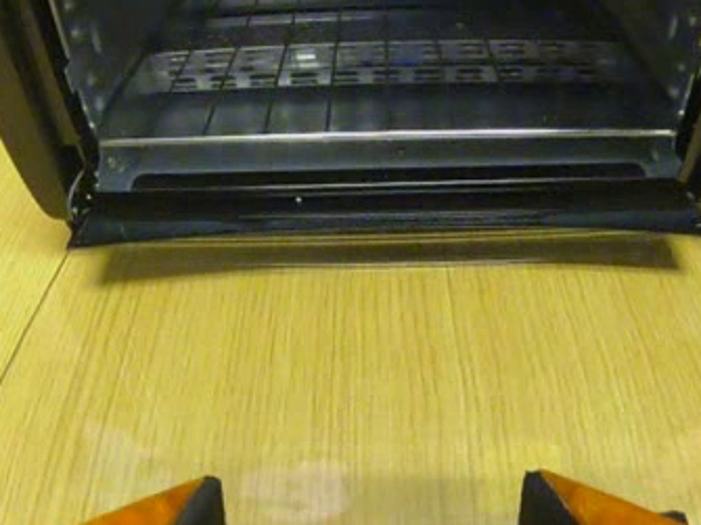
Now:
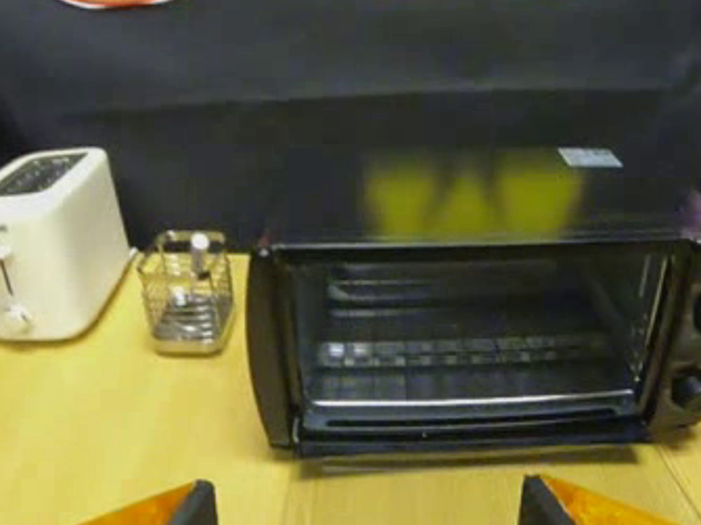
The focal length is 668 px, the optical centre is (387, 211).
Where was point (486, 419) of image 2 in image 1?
[411, 173]
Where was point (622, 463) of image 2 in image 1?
[653, 268]
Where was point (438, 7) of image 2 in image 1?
out of view
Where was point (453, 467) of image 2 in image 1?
[355, 264]
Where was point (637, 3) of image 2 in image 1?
out of view
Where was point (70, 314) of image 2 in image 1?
out of view
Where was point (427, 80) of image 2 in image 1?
out of view
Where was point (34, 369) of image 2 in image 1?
out of view
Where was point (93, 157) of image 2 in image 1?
out of view
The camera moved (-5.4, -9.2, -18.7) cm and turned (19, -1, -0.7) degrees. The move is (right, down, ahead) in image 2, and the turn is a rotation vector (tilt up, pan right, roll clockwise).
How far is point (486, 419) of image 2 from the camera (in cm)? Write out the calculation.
Same point in image 1: (411, 173)
Lens distortion: too large to triangulate
Depth by eye ≈ 42.4 cm
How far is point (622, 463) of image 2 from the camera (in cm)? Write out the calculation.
Same point in image 1: (653, 268)
Lens distortion: too large to triangulate
Depth by eye ≈ 41.1 cm
